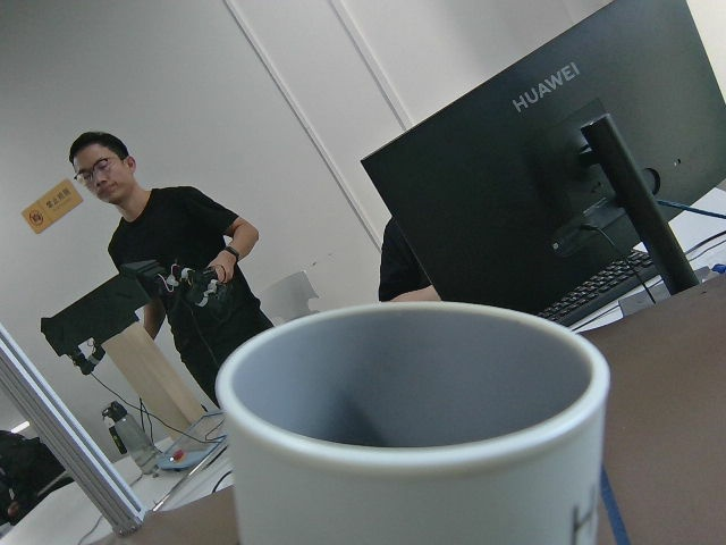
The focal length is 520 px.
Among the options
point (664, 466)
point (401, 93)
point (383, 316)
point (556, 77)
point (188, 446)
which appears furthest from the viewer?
point (401, 93)

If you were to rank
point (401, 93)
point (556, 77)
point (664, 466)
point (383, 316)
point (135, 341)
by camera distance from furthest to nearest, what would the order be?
point (401, 93) → point (135, 341) → point (556, 77) → point (664, 466) → point (383, 316)

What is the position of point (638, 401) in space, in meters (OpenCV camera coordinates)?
(0.272, 0.130, 0.522)

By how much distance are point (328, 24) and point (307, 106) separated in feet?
1.245

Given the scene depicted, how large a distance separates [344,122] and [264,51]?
501mm

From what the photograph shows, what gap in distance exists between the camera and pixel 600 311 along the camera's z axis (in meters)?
0.924

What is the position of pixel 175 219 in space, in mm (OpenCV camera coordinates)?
(-720, -194, 1997)

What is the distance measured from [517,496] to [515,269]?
667mm

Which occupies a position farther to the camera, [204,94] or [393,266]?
[204,94]

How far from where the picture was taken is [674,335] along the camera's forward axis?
1.906 ft

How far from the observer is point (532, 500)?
0.093 meters

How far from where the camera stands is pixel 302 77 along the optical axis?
8.297 ft

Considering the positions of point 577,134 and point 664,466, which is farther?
point 577,134

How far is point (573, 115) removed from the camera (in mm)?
714

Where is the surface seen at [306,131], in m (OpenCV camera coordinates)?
(-0.285, -0.691, 2.599)

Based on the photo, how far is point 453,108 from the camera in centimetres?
68.2

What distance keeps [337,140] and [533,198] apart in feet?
6.509

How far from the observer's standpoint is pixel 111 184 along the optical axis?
196.8 centimetres

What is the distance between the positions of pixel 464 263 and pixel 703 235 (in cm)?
53.7

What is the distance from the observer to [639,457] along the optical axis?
0.459 meters

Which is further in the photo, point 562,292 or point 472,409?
point 562,292

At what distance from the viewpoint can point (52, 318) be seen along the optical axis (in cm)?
160.6
